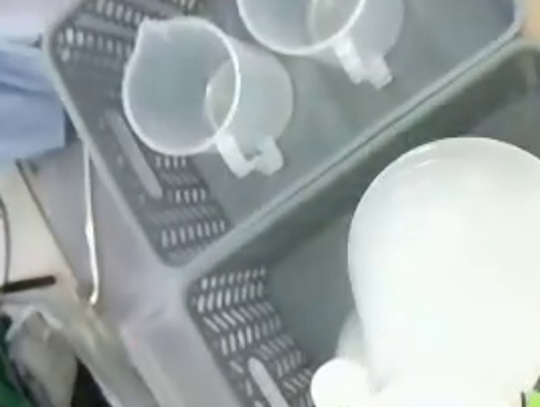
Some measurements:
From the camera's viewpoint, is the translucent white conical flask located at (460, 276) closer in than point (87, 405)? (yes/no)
Yes.
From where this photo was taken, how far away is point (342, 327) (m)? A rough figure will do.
0.55 meters.
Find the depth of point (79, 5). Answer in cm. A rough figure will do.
54 centimeters.
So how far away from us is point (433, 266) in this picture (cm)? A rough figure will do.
19 centimeters.
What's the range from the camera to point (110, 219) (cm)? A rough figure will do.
176 centimeters.
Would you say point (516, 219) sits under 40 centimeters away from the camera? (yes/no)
Yes.
